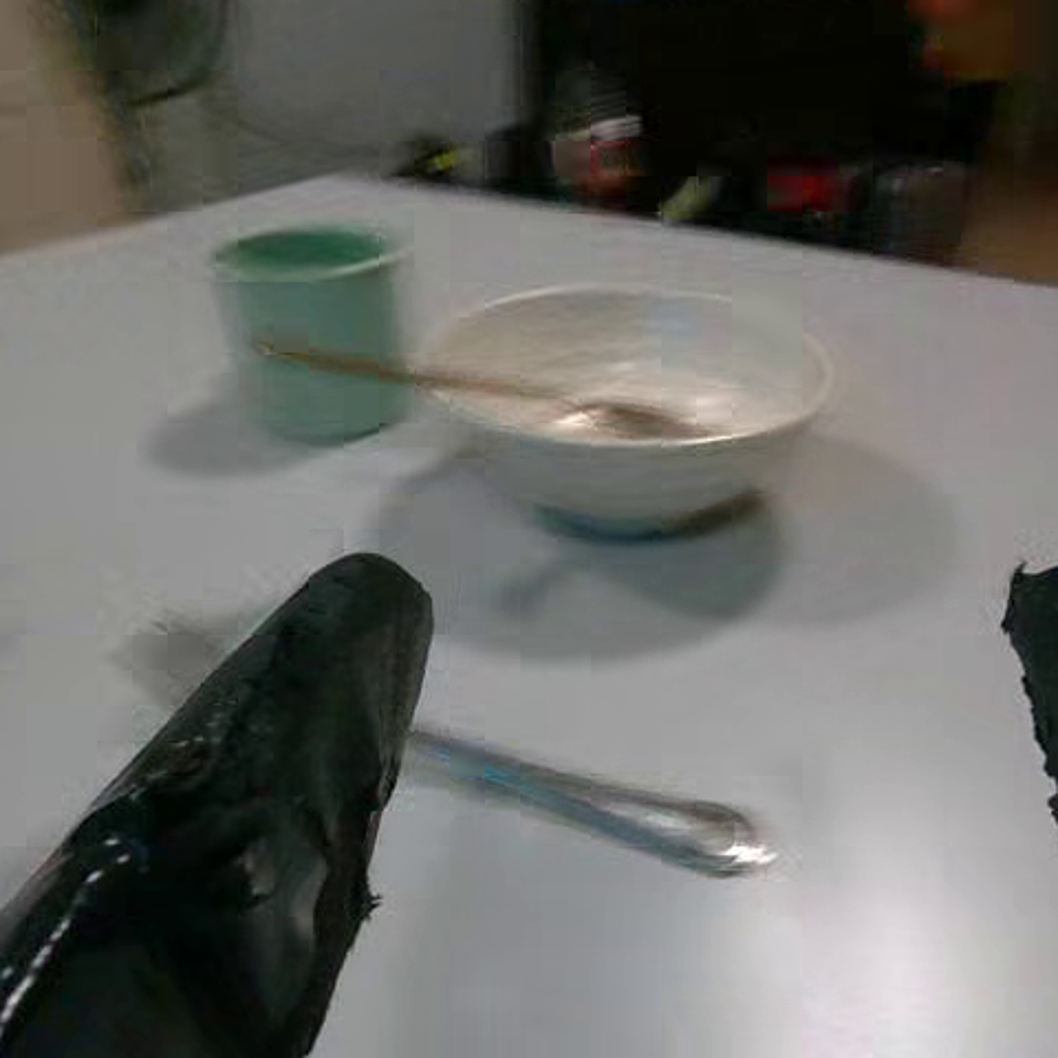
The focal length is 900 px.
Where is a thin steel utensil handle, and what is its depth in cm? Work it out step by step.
Position in the image: (713, 838)
Edges: (419, 755), (775, 857)
Span in pixels = sqrt((775 - 419)^2 + (857 - 755)^2) = 370 px
Real span ≈ 10.1 cm
Distance = focal length * real span / span in pixels = 900 * 10.1 / 370 = 24.6 cm
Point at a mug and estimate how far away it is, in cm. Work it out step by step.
Position in the image: (320, 298)
Edges: (230, 336), (399, 331)
Span in pixels = sqrt((399 - 230)^2 + (336 - 331)^2) = 169 px
Real span ≈ 7.0 cm
Distance = focal length * real span / span in pixels = 900 * 7.0 / 169 = 37.3 cm
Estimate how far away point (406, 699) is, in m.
0.09
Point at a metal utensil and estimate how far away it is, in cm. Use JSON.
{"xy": [609, 417], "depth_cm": 37.1}
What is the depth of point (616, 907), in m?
0.21
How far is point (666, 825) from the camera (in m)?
0.23
